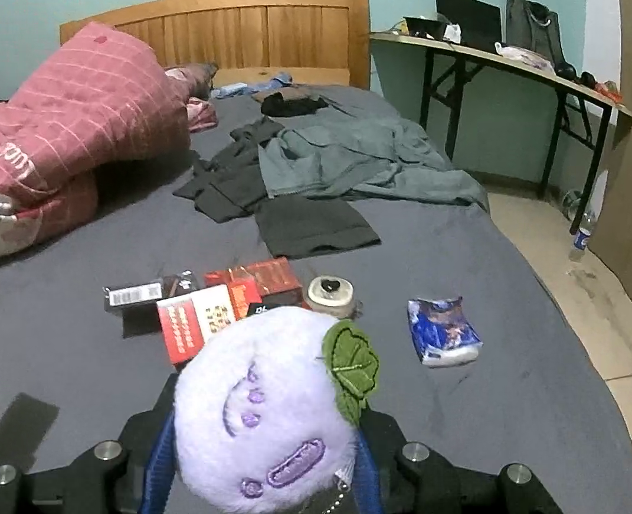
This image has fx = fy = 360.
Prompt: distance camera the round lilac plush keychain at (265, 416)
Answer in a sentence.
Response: The round lilac plush keychain at (265, 416) sits about 0.078 metres away.

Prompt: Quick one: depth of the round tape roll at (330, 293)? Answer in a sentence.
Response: It's 0.332 metres away.

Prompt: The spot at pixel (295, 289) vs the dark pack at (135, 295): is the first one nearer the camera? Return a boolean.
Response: False

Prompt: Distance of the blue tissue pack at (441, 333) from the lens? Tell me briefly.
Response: Somewhere near 0.300 metres.

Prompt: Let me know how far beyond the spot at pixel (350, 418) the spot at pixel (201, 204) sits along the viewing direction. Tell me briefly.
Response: Around 0.434 metres deeper.

